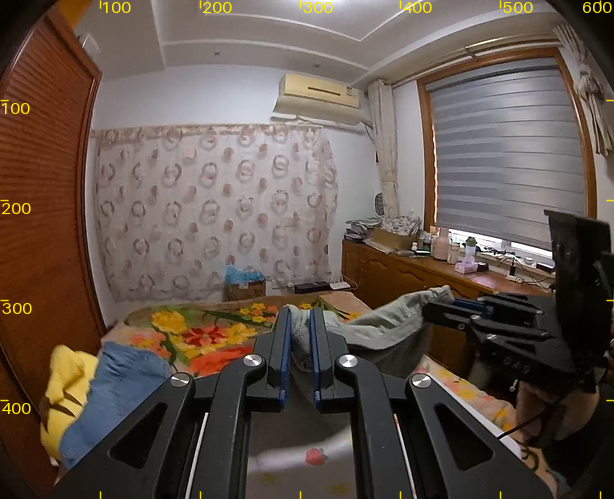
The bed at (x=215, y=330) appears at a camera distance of 3.6 ft.
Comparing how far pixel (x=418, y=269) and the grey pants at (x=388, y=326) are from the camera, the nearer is the grey pants at (x=388, y=326).
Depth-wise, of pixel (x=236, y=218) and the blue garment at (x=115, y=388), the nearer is the blue garment at (x=115, y=388).
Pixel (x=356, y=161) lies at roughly 7.7 ft from the camera.
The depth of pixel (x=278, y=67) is 5.9 ft.
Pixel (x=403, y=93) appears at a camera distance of 6.0 ft.
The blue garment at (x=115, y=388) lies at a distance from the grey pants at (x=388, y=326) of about 1.3 ft.
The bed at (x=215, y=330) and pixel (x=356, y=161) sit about 7.0 ft from each other.
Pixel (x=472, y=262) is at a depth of 4.3 ft.
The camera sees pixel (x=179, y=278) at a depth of 6.2 ft.
